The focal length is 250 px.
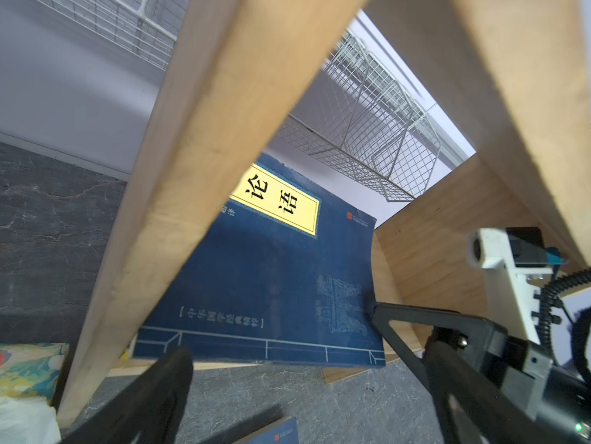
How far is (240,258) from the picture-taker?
0.521 feet

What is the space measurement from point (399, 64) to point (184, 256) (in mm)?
475

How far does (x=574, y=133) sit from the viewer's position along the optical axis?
0.214ft

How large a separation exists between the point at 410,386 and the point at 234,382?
1.575 ft

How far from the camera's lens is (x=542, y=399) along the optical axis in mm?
157

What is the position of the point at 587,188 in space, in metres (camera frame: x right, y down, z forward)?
(0.109, -0.012, 0.089)

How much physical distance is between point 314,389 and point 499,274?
1.265 feet

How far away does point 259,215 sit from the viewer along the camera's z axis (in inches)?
7.08

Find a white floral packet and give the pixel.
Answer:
[3,365]

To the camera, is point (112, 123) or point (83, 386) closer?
point (83, 386)

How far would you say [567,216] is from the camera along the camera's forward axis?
0.105 m

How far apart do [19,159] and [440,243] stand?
2.060 feet

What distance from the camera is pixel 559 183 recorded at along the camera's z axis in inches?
3.29

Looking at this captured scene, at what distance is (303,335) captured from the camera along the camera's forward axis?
0.548 feet

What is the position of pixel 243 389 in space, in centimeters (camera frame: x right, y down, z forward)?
(-7.9, 23.9, 38.7)

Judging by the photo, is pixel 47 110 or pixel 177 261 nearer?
pixel 177 261

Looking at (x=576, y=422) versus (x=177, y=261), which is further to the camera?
(x=576, y=422)

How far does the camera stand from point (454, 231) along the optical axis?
36.0 centimetres

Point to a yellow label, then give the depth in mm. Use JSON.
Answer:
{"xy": [284, 201], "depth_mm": 198}
